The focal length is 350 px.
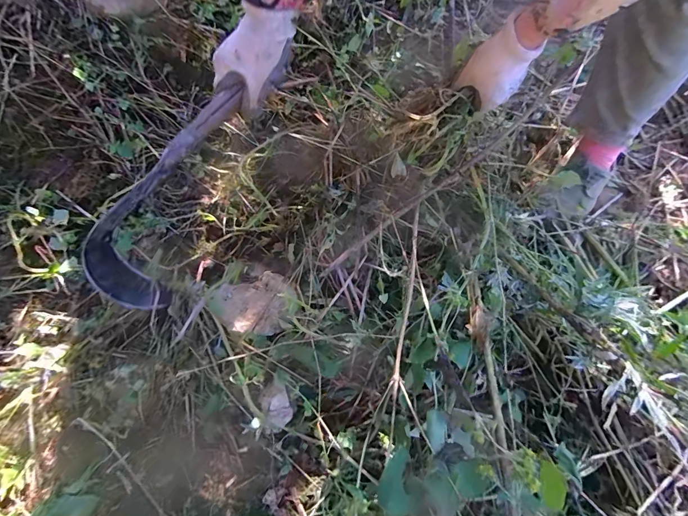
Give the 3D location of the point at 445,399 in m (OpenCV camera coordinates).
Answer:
(0.136, 0.190, 0.468)

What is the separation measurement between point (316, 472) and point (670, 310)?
708mm

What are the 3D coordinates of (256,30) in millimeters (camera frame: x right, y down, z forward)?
(-97, -250, 384)

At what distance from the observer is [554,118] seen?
731 mm

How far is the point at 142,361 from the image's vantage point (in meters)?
0.52

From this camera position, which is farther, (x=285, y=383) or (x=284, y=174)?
(x=284, y=174)

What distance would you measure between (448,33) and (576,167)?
0.38 metres

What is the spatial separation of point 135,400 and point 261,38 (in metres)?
0.49

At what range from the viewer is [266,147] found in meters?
0.63

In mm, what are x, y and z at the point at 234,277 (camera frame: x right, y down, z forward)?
(-179, 33, 572)

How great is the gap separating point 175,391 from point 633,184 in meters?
0.95

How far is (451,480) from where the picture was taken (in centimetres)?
36.6

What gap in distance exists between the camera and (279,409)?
496 mm

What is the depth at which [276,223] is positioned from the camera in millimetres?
607

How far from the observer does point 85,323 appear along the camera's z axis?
0.56 metres

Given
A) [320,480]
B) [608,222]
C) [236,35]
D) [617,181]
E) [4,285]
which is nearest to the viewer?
[236,35]

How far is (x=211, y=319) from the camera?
0.53 meters

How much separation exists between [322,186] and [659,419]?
1.591ft

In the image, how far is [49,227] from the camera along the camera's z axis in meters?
0.57

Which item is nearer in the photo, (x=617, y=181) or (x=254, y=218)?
(x=254, y=218)

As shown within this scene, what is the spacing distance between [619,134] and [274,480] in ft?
2.52

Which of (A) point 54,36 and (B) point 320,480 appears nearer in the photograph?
(B) point 320,480

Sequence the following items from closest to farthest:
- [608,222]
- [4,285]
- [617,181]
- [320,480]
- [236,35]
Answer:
1. [236,35]
2. [320,480]
3. [4,285]
4. [608,222]
5. [617,181]
